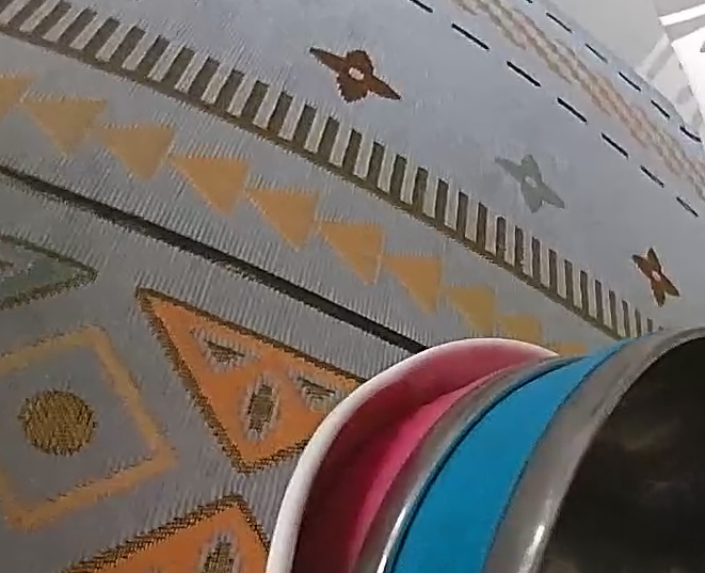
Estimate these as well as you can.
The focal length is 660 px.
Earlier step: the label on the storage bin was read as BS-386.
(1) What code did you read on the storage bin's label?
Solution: BS-386
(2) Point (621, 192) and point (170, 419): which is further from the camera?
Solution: Point (621, 192) is more distant.
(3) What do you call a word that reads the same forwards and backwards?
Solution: A palindrome
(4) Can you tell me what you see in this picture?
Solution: A shiny container with a blue band sits against a pink dish with a white rim, over a grey cloth patterned with orange triangles and other geometric shapes.
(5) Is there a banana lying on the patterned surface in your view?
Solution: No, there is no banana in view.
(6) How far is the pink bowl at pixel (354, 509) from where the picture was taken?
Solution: It's 101mm away.
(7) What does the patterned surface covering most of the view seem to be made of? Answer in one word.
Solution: Fabric
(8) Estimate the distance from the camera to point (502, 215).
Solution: Depth: 283mm.
